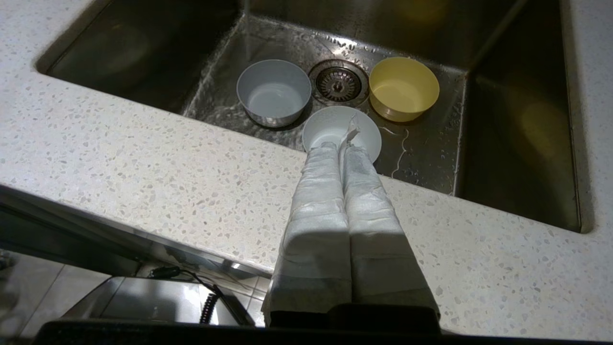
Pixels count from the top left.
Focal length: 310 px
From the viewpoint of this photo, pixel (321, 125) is 50.7 cm away.
